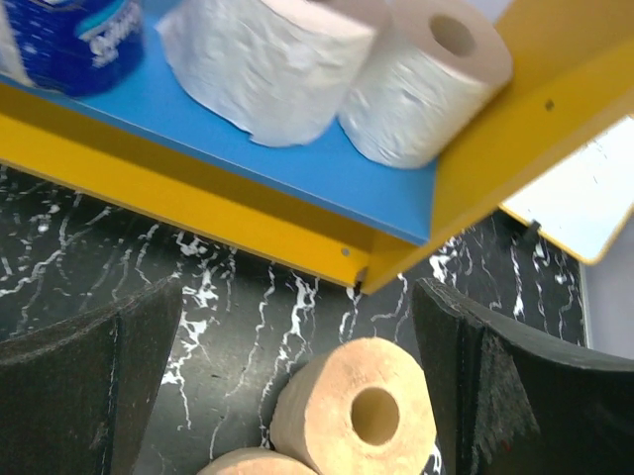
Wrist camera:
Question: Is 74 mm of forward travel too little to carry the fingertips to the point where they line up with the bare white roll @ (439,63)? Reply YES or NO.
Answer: YES

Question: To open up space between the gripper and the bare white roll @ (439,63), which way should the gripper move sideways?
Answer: left

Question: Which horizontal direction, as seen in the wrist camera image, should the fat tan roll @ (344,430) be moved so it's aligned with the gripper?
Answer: left

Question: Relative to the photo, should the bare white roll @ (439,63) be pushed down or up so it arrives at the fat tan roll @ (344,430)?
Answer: down

